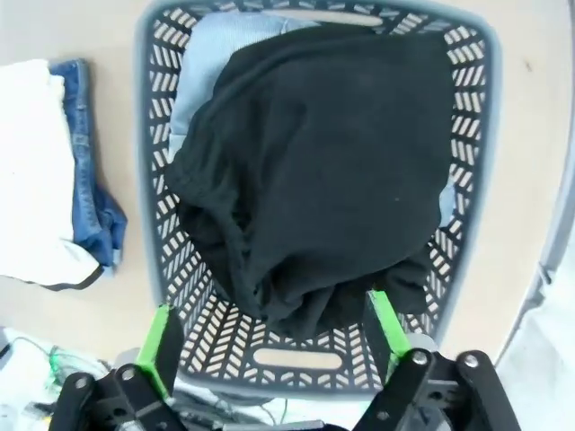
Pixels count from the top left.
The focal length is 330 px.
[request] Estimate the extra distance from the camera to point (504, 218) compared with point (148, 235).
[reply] approx. 105 millimetres
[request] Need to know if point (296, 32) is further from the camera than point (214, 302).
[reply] nope
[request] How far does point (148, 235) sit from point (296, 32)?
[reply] approx. 159 millimetres
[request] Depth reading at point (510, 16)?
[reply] approx. 231 millimetres
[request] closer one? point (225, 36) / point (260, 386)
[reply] point (225, 36)
